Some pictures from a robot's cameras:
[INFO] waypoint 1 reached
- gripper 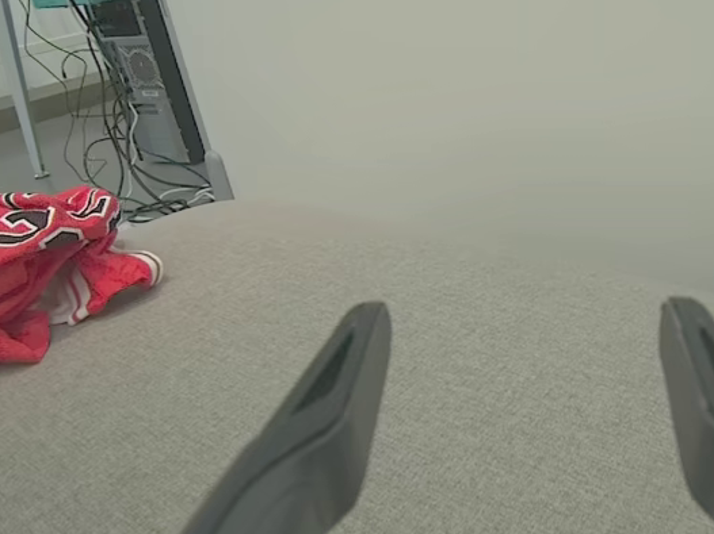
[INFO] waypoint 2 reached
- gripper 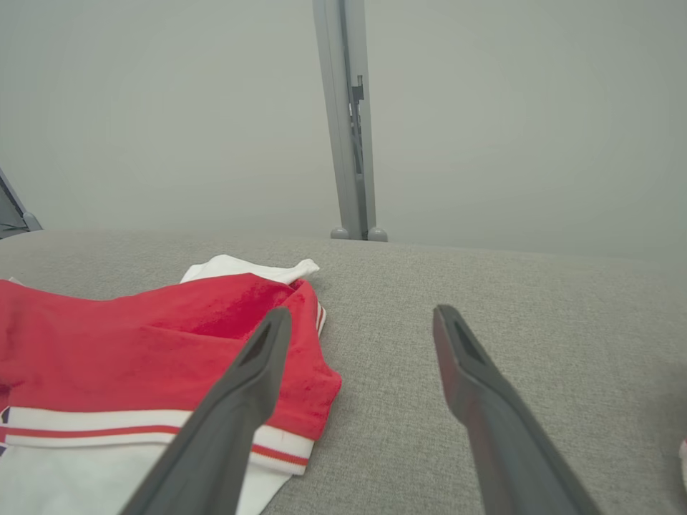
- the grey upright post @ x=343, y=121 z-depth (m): 0.61
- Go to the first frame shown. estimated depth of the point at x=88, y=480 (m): 0.34
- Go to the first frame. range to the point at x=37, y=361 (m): 0.45
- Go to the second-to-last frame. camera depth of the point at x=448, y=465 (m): 0.29
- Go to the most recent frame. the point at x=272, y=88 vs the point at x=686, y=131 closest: point at x=686, y=131
